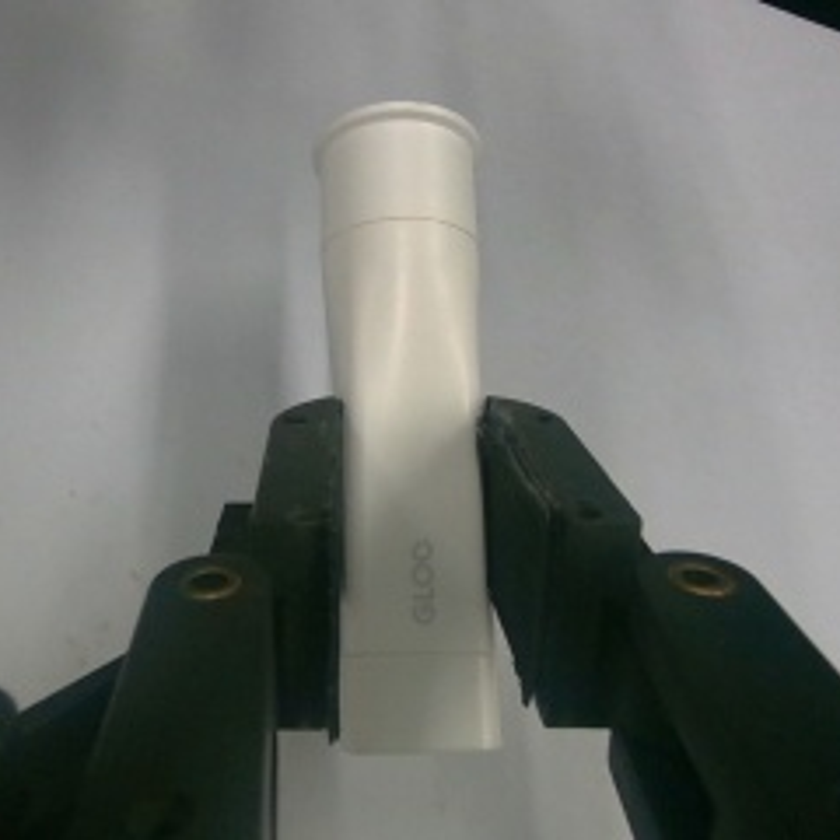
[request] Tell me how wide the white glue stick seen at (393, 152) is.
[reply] 0.016 metres
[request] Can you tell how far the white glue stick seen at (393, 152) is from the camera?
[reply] 0.110 metres
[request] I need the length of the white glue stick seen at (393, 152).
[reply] 0.087 metres
